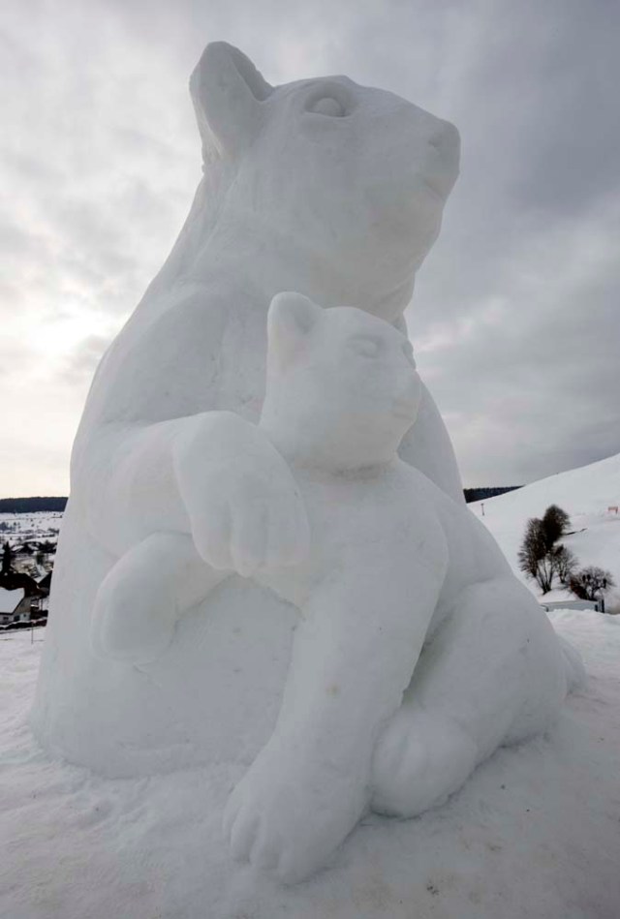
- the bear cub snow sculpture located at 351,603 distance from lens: 263 centimeters.
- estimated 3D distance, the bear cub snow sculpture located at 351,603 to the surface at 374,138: 231 centimeters.
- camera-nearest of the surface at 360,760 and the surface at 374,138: The surface at 360,760.
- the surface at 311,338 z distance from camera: 278 centimeters.
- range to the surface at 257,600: 281 centimeters.
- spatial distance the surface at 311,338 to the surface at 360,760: 161 centimeters.
